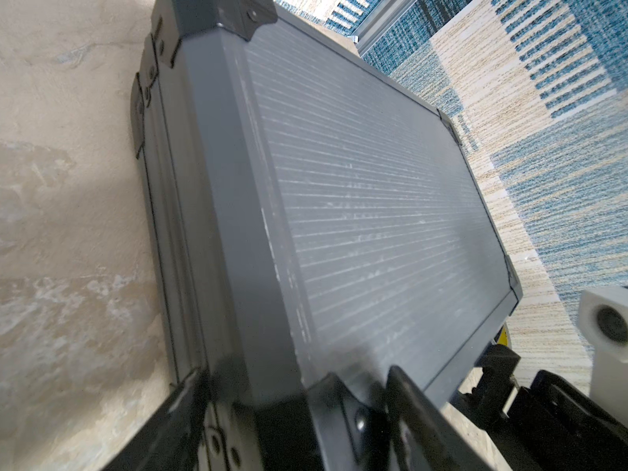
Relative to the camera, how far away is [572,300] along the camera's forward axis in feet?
1.430

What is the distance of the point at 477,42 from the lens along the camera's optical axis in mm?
422

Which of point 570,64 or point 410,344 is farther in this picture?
point 570,64

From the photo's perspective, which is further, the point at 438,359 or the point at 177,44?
the point at 438,359

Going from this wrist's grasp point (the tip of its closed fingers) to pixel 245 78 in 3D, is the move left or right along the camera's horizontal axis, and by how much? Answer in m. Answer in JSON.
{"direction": "left", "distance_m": 0.018}

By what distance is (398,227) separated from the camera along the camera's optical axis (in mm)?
138

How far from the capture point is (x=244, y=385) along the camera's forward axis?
0.065m

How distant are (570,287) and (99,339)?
0.587 metres

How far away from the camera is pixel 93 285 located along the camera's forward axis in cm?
12.1

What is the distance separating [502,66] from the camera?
0.413 metres

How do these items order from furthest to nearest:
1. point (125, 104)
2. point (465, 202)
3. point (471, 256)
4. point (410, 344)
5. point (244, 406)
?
point (465, 202), point (471, 256), point (125, 104), point (410, 344), point (244, 406)

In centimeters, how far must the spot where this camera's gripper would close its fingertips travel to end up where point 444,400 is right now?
6.6

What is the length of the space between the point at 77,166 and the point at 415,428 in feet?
0.597

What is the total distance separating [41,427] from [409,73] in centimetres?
60.2

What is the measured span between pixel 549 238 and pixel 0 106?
60.9 cm

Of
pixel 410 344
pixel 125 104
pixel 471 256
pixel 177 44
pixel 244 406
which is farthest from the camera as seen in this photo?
pixel 471 256

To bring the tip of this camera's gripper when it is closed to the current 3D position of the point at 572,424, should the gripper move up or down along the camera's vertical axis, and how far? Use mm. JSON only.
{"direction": "down", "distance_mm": 68}

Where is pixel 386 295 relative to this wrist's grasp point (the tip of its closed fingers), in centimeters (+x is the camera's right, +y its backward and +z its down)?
(3.6, -1.5, -2.5)

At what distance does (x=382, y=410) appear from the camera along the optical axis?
8.6cm

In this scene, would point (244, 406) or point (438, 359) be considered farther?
point (438, 359)

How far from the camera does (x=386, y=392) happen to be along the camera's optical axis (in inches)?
3.53

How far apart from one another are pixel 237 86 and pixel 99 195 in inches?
4.03

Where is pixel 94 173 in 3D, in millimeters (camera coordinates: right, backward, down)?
(-119, -134, -31)

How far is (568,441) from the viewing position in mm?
184

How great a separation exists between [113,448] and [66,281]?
0.073 m

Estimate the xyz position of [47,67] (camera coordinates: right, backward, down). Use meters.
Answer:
(-0.149, -0.134, -0.088)

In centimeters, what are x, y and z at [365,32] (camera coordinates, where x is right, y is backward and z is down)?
(9.5, -49.0, -35.5)
